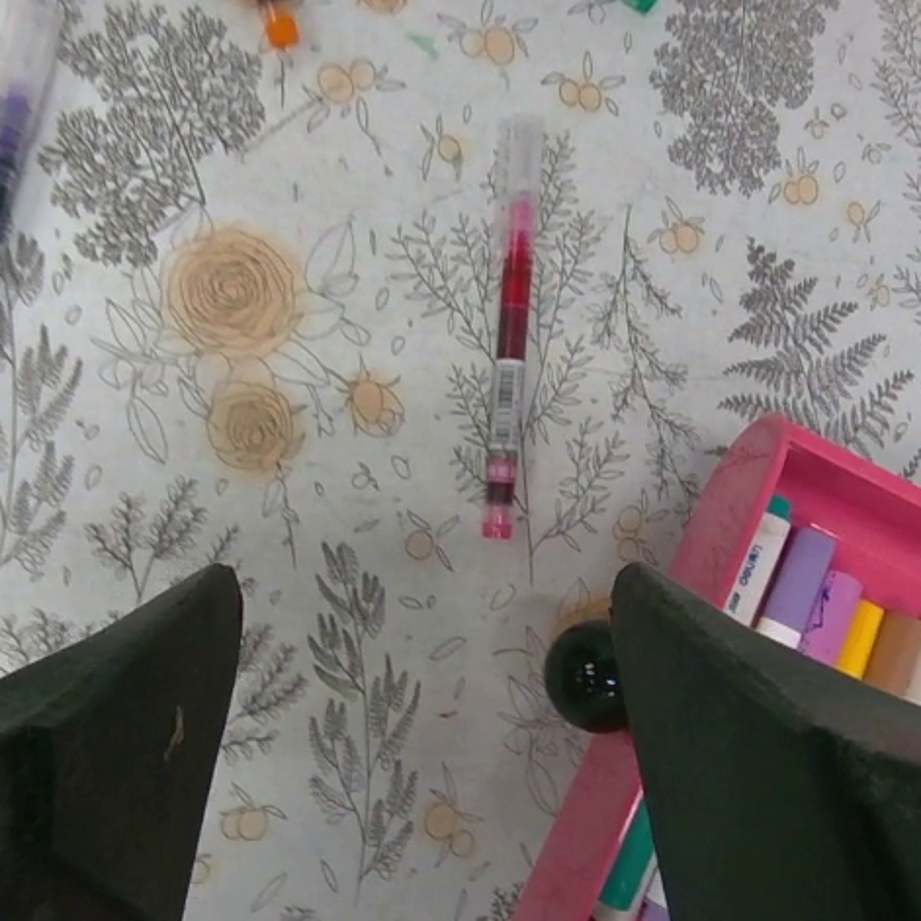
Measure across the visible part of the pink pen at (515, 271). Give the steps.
Real span ≈ 14.2 cm
Endpoints: (502, 539), (524, 115)
Span in the image = √((524 − 502)² + (539 − 115)²) = 425 px
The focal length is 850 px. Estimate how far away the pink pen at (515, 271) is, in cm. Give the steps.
Distance from the camera = focal length × real span ÷ span in the image = 850 × 14.2 ÷ 425 = 28.4 cm
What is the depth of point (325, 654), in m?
0.264
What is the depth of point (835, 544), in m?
0.252
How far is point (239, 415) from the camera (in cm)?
25.9
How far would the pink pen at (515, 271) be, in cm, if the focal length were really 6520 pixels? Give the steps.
Distance from the camera = focal length × real span ÷ span in the image = 6520 × 14.2 ÷ 425 = 217.8 cm
